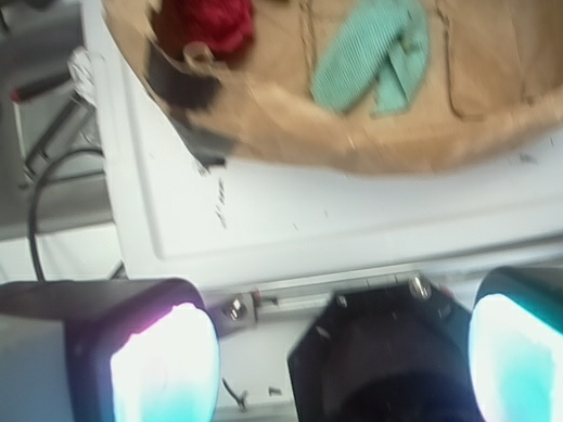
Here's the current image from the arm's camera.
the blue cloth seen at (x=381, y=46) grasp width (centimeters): 7.0
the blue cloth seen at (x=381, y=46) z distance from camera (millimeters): 242
